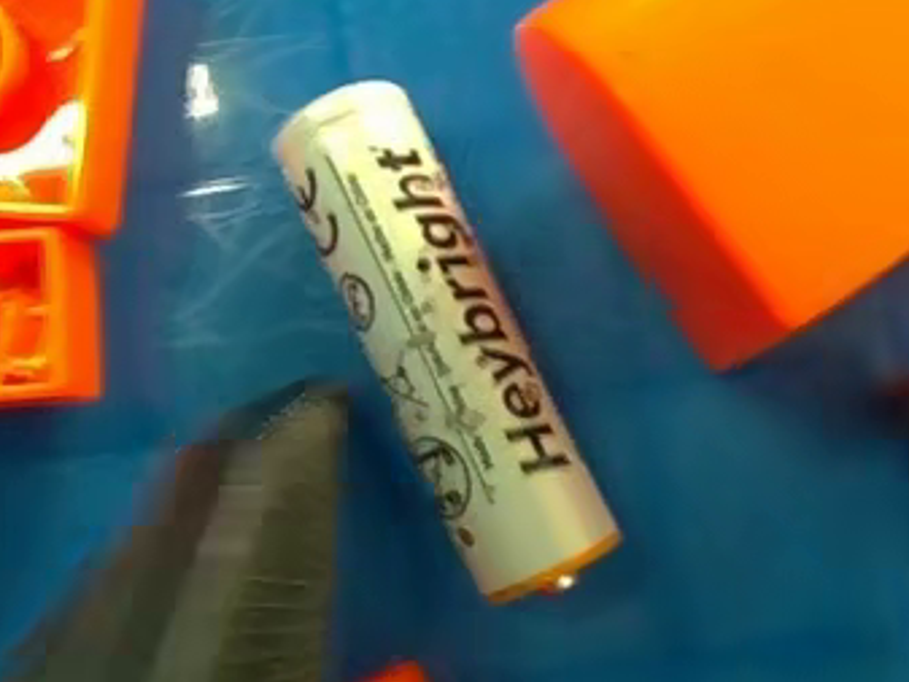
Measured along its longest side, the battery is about 2 inches.
